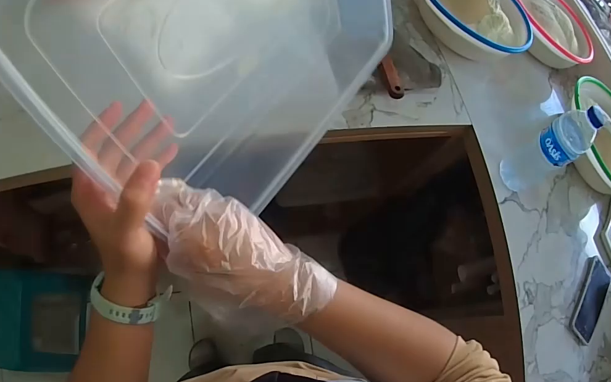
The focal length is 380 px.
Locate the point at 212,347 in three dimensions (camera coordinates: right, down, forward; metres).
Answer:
(-0.294, 0.510, 1.139)

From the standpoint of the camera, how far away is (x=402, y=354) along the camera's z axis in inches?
11.33

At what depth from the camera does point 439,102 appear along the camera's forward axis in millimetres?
646

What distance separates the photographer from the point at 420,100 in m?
0.636

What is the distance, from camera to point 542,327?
537mm

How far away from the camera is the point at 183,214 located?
263 mm

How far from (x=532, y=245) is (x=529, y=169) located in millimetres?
141

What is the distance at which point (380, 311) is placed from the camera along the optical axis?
29.8 centimetres

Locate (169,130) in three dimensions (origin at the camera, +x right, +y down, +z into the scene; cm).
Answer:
(-11.2, -5.2, 30.2)

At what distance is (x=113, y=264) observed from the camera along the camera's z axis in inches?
9.71

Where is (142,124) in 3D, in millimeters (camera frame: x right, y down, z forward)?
(-127, -56, 280)

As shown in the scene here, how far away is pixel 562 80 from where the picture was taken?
76.1 centimetres

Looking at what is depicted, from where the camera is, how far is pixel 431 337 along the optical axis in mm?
299
